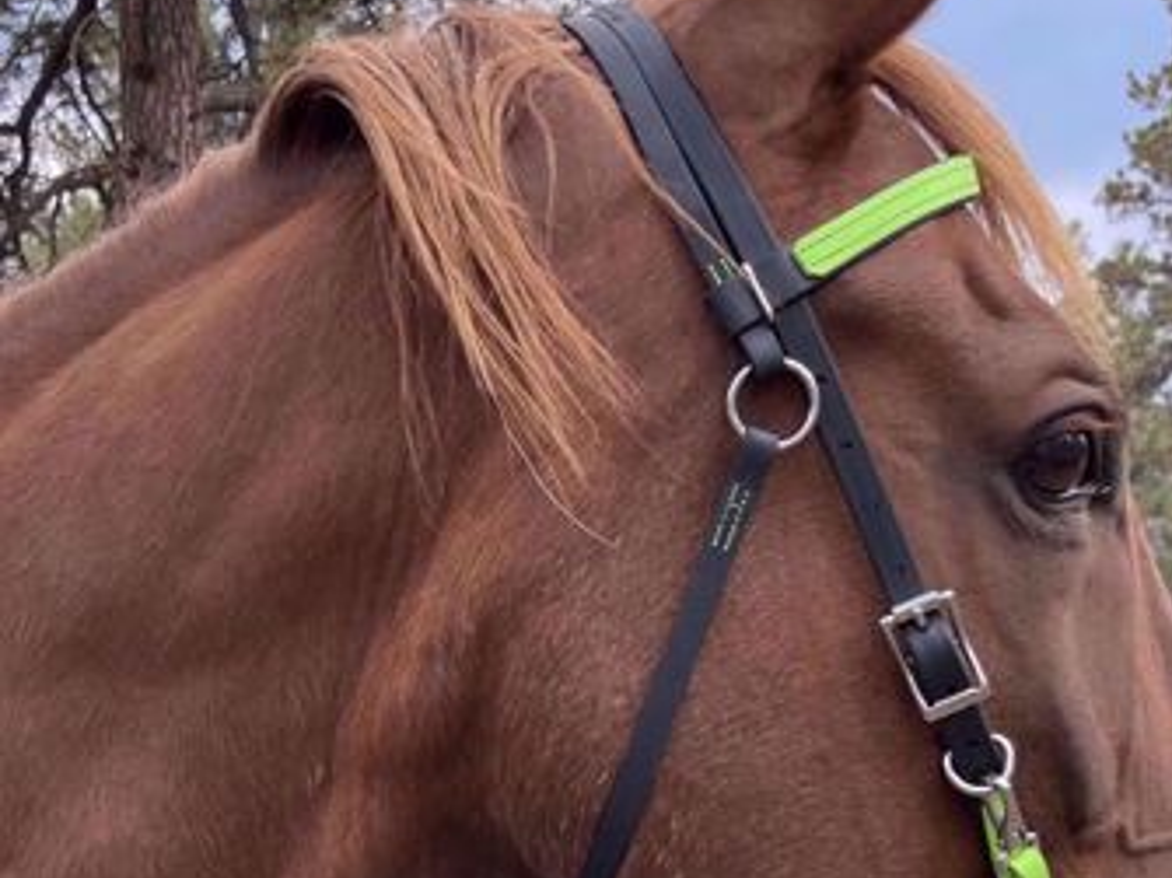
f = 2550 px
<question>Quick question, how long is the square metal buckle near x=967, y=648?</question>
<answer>4.6 centimeters</answer>
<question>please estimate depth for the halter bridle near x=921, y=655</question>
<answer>94.7 centimeters</answer>
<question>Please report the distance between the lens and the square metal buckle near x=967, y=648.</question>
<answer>95.3 centimeters</answer>
